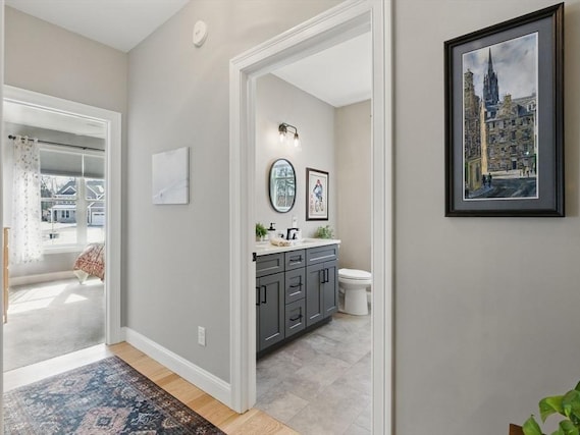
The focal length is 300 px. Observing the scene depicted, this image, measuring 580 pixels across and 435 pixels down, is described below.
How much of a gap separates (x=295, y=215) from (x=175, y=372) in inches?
78.7

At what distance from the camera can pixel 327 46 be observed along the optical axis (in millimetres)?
1580

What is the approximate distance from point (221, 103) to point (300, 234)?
1.83 metres

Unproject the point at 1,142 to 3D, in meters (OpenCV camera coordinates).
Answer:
(-1.15, -0.30, 1.22)

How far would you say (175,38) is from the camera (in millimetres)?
2402

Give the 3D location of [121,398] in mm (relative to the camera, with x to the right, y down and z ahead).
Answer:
(-1113, 1202, 2029)

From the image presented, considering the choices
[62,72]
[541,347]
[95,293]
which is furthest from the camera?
[95,293]

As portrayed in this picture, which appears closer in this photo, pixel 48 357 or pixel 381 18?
pixel 381 18

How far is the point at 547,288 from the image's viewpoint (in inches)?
37.7

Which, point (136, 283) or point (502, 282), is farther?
point (136, 283)

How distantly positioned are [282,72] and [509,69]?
8.84 feet

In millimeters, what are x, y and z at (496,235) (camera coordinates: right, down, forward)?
(716, 63, 1043)

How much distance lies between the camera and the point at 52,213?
5.61m

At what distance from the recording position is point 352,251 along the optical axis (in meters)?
4.24

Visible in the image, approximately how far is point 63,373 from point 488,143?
10.2 ft

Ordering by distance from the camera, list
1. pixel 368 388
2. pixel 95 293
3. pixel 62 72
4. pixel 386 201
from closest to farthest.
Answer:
1. pixel 386 201
2. pixel 368 388
3. pixel 62 72
4. pixel 95 293

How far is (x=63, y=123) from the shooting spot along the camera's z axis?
511 centimetres

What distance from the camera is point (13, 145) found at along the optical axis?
4937mm

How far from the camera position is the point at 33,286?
16.6 feet

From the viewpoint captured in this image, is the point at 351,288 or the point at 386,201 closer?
the point at 386,201

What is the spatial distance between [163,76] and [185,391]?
7.96 feet

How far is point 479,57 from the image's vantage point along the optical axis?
1.05 meters

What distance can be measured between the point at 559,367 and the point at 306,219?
2972mm
